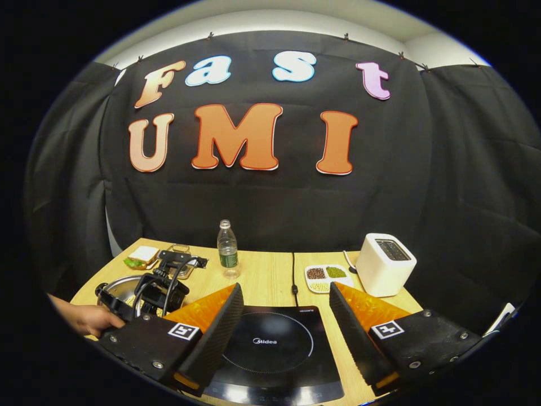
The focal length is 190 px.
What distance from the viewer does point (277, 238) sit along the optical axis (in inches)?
28.13

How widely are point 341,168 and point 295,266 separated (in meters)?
0.435

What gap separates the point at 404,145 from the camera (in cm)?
56.4

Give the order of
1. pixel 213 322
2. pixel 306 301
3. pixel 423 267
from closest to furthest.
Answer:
1. pixel 213 322
2. pixel 306 301
3. pixel 423 267

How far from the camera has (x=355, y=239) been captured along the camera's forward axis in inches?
27.77

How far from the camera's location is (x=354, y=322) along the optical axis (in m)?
0.069

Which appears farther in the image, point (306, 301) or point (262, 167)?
point (262, 167)

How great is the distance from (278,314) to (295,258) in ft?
1.000

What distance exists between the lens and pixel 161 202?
685 millimetres

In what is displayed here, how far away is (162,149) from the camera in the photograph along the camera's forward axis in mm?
612

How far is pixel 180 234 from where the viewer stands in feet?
2.393

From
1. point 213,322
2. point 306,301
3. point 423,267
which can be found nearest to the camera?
point 213,322

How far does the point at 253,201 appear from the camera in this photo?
668 millimetres

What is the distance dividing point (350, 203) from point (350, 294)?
0.613m

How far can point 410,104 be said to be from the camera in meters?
0.502

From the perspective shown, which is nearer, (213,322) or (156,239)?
(213,322)

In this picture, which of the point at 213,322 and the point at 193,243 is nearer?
the point at 213,322

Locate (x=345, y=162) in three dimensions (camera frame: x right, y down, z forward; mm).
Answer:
(273, -174, 608)

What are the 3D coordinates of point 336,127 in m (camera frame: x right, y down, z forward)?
(0.235, -0.313, 0.570)

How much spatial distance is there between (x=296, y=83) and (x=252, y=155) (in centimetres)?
36.2

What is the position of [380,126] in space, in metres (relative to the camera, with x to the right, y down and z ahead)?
(0.428, -0.351, 0.554)

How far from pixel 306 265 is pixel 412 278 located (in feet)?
2.113

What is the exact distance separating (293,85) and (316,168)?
1.242ft
